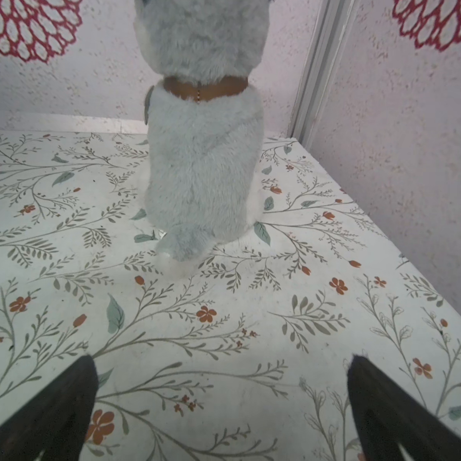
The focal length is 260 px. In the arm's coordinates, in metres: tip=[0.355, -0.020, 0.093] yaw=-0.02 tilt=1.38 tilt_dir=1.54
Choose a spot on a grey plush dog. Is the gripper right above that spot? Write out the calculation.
Grey plush dog: pixel (204, 167)
Going straight down, the gripper lands at: (211, 445)
Error right in the image ≈ -0.018 m
Error up in the image ≈ 0.149 m
Image right, in the arm's axes = (cos(yaw), sin(yaw)) = (cos(-0.02), sin(-0.02)) = (1.000, -0.020)
Image up, in the arm's axes = (-sin(yaw), cos(yaw)) = (0.020, 1.000)
Move = error right × image right + error up × image up = -0.018 × (1.000, -0.020) + 0.149 × (0.020, 1.000) = (-0.015, 0.149) m
Target = tip + move = (0.355, -0.020) + (-0.015, 0.149) = (0.340, 0.129) m
Distance to move = √((-0.015)² + 0.149²) = 0.150 m
Lined up (within 0.02 m)? 0.150 ≥ 0.02, so no
